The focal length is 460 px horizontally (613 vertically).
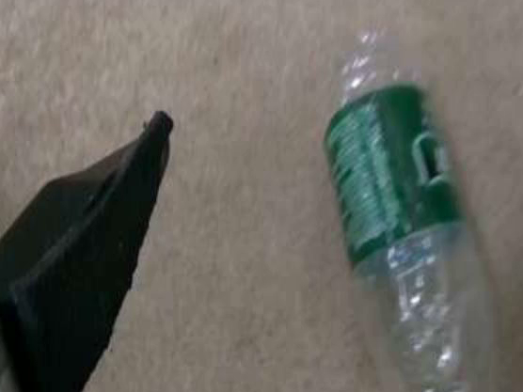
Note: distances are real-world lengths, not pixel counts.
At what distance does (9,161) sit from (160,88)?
0.098 meters

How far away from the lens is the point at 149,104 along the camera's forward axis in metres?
0.293

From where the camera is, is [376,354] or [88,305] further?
[376,354]

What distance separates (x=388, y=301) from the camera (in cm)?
18.8

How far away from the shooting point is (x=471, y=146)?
0.230 metres

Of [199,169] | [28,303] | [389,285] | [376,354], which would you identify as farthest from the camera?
[199,169]

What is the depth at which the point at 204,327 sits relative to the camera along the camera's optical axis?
0.241m

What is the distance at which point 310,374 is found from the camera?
22.0 cm

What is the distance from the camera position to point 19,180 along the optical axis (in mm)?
300

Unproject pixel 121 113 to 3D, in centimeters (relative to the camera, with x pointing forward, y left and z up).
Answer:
(29.6, 8.5, 3.9)

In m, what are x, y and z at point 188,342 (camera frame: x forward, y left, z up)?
(0.241, 0.036, -0.055)

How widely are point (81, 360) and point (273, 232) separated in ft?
0.528

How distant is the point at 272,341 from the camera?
0.230 m

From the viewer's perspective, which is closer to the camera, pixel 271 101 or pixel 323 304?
pixel 323 304

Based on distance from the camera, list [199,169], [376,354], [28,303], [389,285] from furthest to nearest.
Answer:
[199,169]
[376,354]
[389,285]
[28,303]

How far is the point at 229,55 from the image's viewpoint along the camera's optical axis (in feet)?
0.946

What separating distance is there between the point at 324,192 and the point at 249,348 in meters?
0.071

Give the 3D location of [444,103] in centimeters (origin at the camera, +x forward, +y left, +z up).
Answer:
(24.2, -10.1, 3.8)

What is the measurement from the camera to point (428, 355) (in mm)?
183

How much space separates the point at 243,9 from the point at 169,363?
6.51 inches

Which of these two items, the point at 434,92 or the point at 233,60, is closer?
the point at 434,92

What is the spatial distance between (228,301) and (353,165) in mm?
89

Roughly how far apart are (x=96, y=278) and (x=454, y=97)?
8.22 inches
